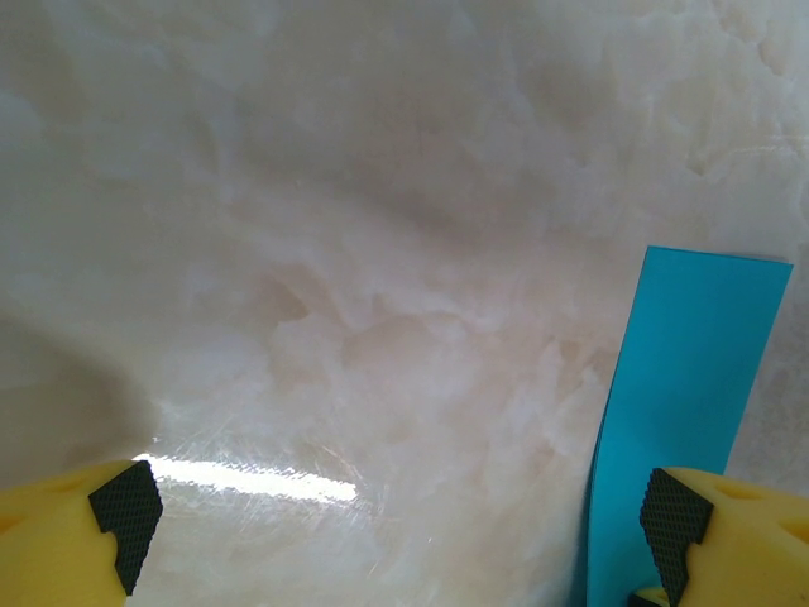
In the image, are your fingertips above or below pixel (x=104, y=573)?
In the image, the fingertips are above pixel (x=104, y=573).
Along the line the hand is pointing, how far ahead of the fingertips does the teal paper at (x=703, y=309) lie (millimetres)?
Roughly 104 mm ahead of the tips.
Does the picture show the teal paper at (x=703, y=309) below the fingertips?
No.
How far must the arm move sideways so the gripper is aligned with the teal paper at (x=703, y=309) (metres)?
From here, 0.118 m right.
